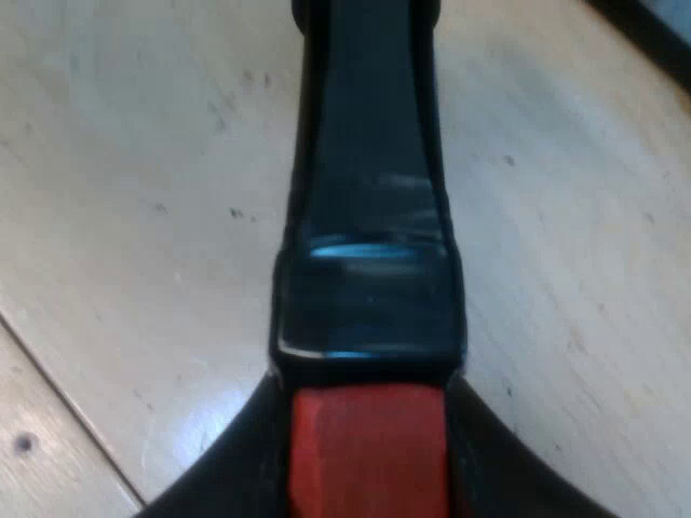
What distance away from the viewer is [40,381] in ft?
0.708

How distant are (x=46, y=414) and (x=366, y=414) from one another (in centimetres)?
16.4

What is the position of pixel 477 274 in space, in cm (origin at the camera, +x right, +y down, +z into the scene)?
(4.5, 0.2, 24.3)

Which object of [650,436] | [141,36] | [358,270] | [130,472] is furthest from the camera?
[141,36]

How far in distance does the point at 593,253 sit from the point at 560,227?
0.050 feet

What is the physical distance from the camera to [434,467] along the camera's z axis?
0.084 meters

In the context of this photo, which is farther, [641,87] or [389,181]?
[641,87]

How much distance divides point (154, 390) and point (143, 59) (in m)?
0.128

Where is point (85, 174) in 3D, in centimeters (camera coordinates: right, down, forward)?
(-9.7, -3.5, 24.0)

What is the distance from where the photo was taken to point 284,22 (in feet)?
0.883

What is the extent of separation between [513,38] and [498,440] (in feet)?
0.764

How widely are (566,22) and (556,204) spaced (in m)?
0.086

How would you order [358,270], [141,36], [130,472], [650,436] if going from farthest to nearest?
[141,36] > [650,436] > [130,472] > [358,270]

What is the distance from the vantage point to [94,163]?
241mm

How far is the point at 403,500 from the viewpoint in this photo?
8.1cm

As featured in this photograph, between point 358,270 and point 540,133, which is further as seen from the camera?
point 540,133

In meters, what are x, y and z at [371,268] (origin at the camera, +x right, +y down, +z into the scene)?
(0.002, 0.000, 0.095)

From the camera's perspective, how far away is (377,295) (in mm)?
94

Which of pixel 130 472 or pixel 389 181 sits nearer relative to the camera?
pixel 389 181

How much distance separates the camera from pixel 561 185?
0.847 feet

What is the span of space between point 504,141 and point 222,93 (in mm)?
112

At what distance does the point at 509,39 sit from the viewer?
0.912 feet

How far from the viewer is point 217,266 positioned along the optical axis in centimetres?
23.4
